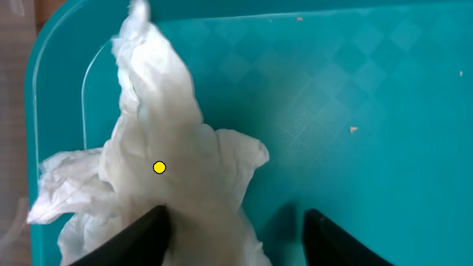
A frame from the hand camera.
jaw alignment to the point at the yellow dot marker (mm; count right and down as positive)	-30, -18
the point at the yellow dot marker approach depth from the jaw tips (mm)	10
